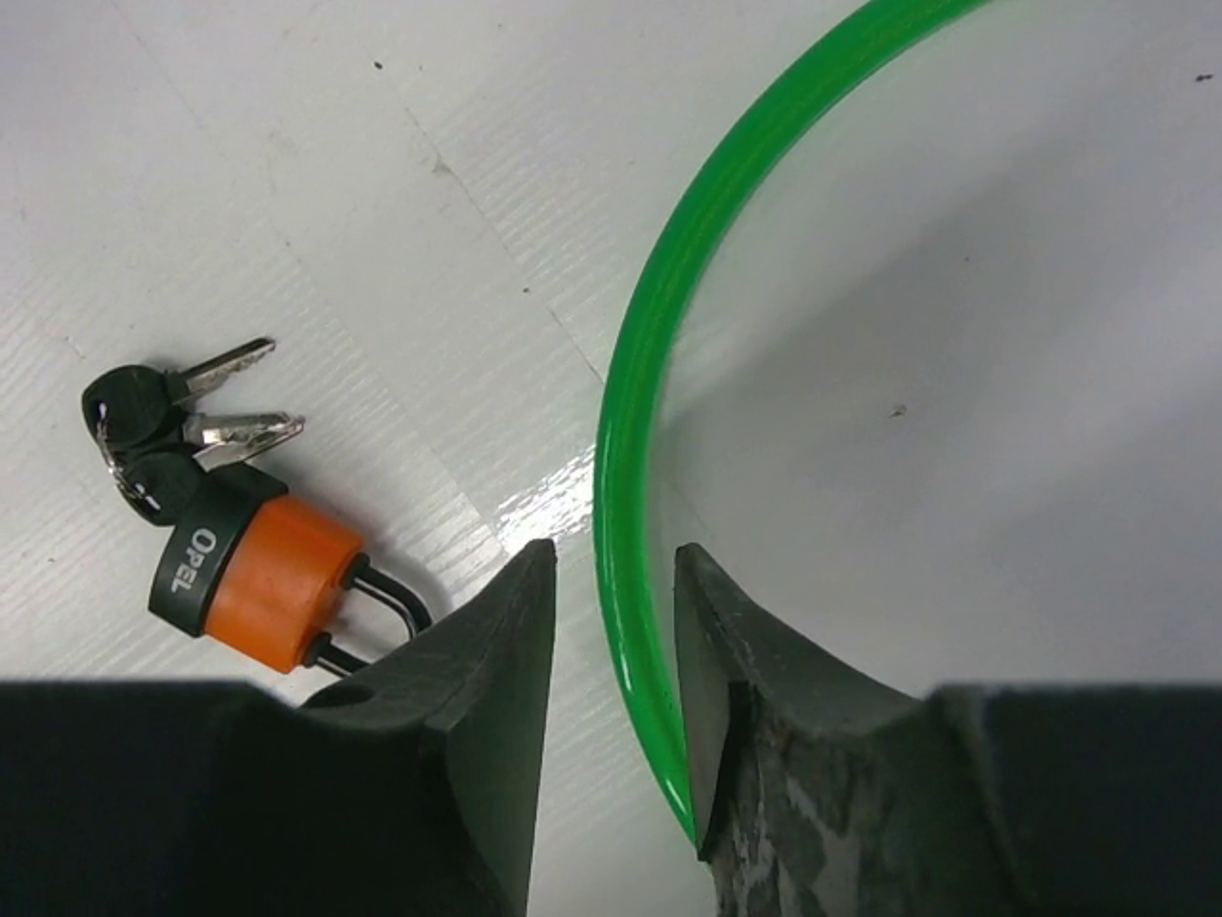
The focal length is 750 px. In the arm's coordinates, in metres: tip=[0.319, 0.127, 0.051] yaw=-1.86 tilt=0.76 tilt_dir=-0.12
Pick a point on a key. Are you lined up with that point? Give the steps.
Key: pixel (142, 400)
Going straight down, the gripper lands at: (638, 523)
Error right in the image ≈ -0.134 m
Error up in the image ≈ 0.030 m
Image right, in the arm's axes = (cos(yaw), sin(yaw)) = (cos(-1.86), sin(-1.86)) = (-0.285, -0.958)
Image up, in the arm's axes = (-sin(yaw), cos(yaw)) = (0.958, -0.285)
Move = error right × image right + error up × image up = -0.134 × (-0.285, -0.958) + 0.030 × (0.958, -0.285) = (0.067, 0.120) m
Goal = tip + move = (0.319, 0.127) + (0.067, 0.120) = (0.386, 0.247) m
Length of the move = √(0.067² + 0.120²) = 0.137 m
Lined up (within 0.02 m)? 0.137 ≥ 0.02, so no
